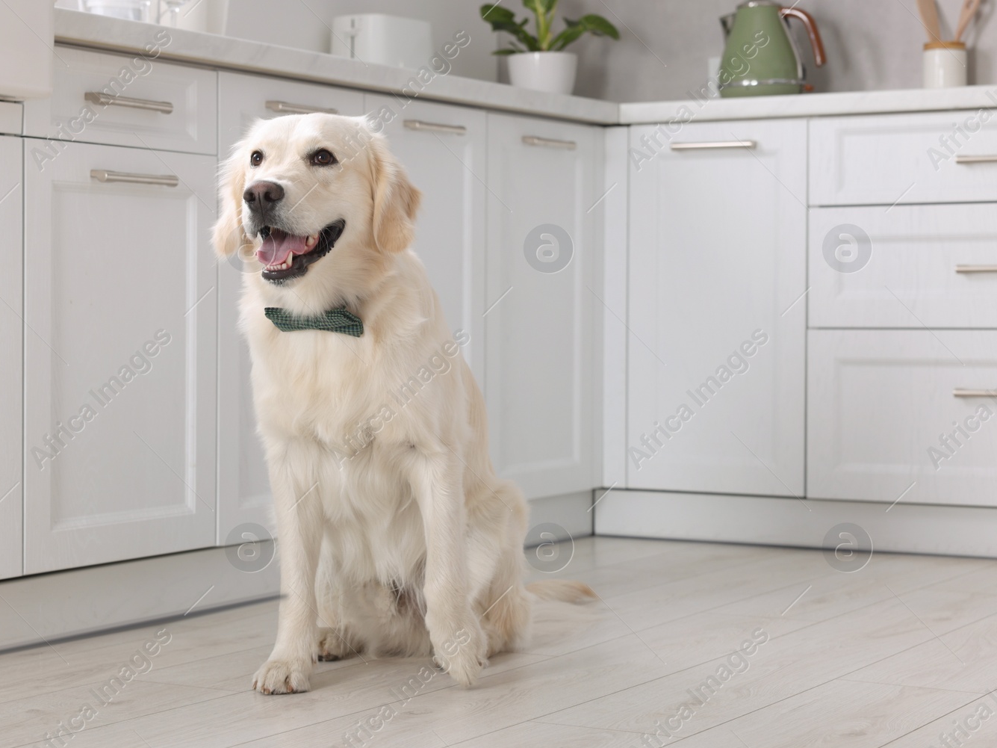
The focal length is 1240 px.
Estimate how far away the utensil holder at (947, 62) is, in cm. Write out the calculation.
Opposite edges: (945, 41), (945, 87)
Physical size ≈ 13.3 cm
Size in pixels = 87 - 41 = 46 px
Depth = focal length · physical size / size in pixels = 1240 · 13.3 / 46 = 358.5 cm
